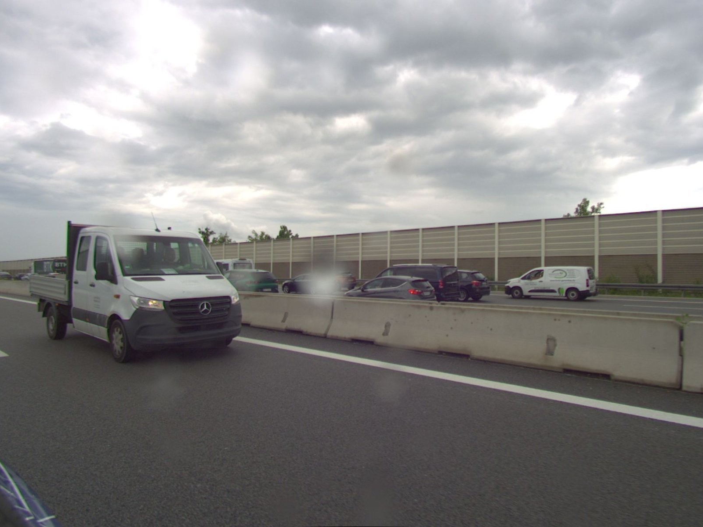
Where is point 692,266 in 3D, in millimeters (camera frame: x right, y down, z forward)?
(22990, 183, 29193)

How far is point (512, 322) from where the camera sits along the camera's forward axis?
6660 mm

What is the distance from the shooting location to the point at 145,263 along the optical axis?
36.1ft

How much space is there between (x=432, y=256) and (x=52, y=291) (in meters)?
36.7

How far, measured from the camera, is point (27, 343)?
8869mm

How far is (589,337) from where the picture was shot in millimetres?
5926

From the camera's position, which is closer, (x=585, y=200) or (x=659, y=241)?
(x=659, y=241)

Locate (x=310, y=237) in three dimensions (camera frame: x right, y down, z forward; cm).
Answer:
(-507, -311, 5488)

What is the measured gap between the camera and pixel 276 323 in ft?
33.7

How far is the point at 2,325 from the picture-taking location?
12141 millimetres

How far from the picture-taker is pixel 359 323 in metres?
8.75

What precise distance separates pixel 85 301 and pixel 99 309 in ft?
1.34

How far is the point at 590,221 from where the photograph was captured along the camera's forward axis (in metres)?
33.6

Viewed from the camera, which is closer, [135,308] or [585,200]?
[135,308]

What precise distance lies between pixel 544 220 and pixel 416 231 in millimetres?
12693

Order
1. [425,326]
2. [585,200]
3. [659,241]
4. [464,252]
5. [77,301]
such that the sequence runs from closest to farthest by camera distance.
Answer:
1. [425,326]
2. [77,301]
3. [659,241]
4. [464,252]
5. [585,200]

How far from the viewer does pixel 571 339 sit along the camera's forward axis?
20.0ft

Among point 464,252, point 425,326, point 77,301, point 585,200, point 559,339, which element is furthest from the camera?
point 585,200

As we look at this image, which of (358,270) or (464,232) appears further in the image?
(358,270)

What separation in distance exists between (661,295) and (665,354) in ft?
87.8

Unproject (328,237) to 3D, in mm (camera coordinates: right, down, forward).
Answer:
(-2764, -3001, 52864)

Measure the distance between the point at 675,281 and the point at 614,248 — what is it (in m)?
4.40

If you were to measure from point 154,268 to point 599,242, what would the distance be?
32634 mm
